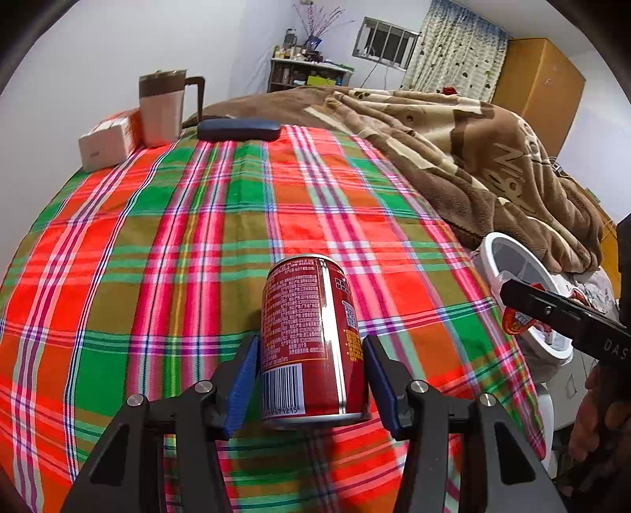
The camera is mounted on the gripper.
**Question:** Taking max over x of the image's centre point and the mug, which would be picked, the object or the centre?
**Answer:** the centre

**Question:** Which side edge of the image is the plaid cloth @ (132,285) not close to, right or left?
**Answer:** right

**Question:** If this photo were flipped left to right, which half would the mug appear in, left or right?
**Answer:** right

